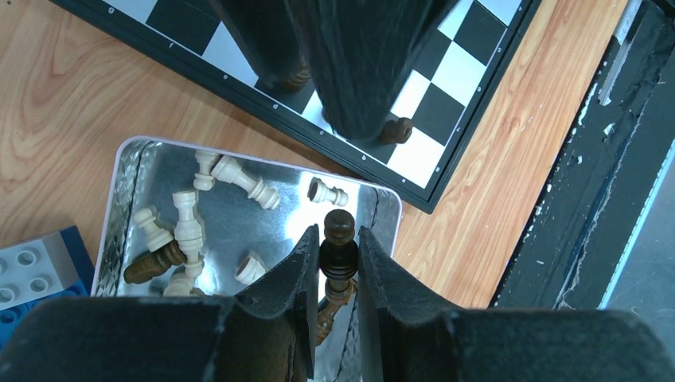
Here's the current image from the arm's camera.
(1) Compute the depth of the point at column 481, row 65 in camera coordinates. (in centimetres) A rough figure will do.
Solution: 26 cm
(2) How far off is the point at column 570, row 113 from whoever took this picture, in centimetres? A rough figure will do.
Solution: 32 cm
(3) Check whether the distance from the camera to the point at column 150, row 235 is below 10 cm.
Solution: No
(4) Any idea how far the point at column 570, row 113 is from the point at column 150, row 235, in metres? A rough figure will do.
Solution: 0.36 m
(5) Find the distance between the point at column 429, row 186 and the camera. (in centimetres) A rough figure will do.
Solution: 26 cm
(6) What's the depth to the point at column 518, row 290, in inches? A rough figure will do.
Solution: 13 in
